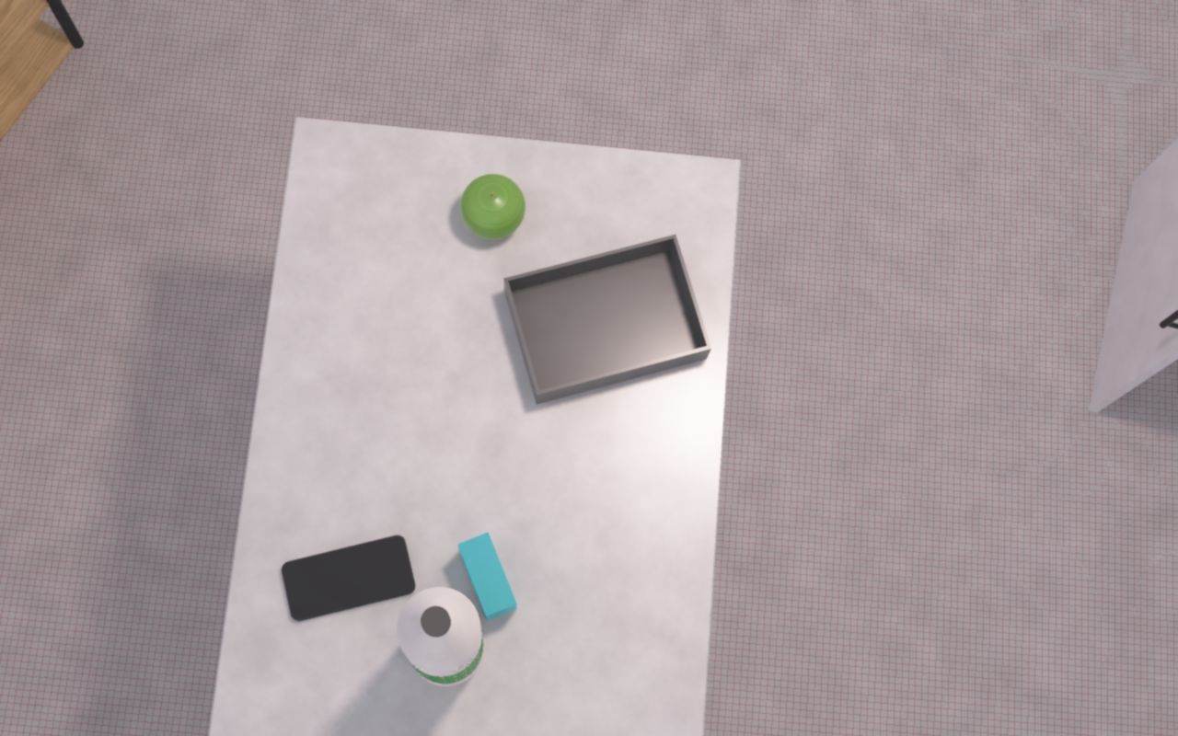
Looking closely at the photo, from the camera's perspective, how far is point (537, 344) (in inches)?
80.83

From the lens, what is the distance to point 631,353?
80.94 inches

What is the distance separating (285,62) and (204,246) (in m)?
0.360

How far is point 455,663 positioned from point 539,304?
0.528 metres

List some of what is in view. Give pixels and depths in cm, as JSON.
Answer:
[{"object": "bottle", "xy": [441, 636], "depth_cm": 166.6}, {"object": "phone", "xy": [348, 578], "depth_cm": 196.3}]

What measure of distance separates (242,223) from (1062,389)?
1411mm

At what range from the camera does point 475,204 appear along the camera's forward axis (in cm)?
202.6

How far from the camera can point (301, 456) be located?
200.6 cm

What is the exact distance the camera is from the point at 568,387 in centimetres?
199.8

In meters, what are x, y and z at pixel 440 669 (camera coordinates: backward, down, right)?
(-1.717, 0.315, -0.155)

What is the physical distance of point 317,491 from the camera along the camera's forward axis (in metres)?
1.996

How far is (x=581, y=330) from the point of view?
2.060 metres

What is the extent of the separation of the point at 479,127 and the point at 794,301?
0.620 metres

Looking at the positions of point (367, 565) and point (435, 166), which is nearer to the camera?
point (367, 565)

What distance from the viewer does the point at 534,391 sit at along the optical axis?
79.29 inches

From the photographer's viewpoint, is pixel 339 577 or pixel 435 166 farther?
pixel 435 166

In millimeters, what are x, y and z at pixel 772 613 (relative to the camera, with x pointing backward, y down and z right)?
(-2653, 395, 296)

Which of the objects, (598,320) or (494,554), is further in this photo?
(598,320)
